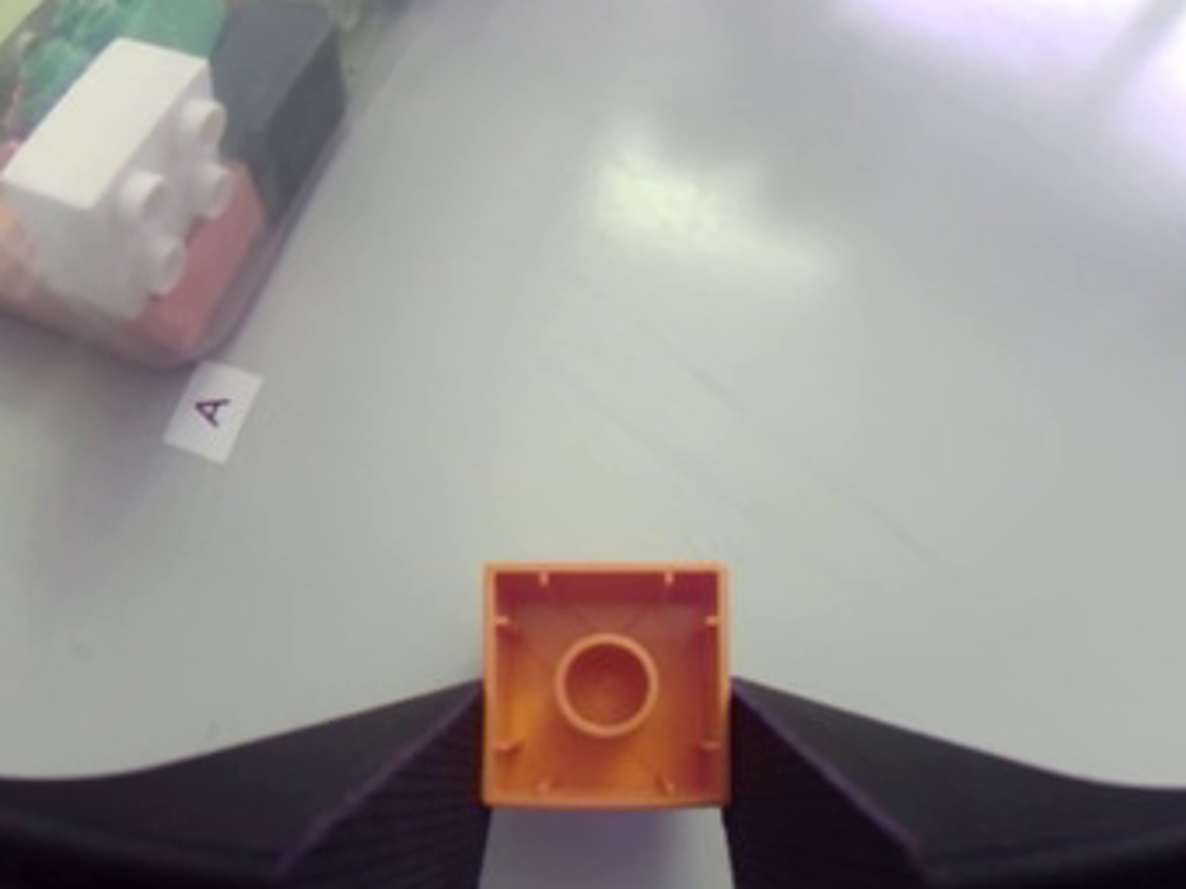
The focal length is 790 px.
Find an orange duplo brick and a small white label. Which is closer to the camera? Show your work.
Orange duplo brick: pixel (606, 687), depth ≈ 10.8 cm
Small white label: pixel (211, 414), depth ≈ 13.8 cm
Compare the depths: 10.8 < 13.8
Closer to the camera: orange duplo brick
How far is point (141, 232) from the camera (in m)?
0.099
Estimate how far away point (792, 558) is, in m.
0.141
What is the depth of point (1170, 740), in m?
0.137
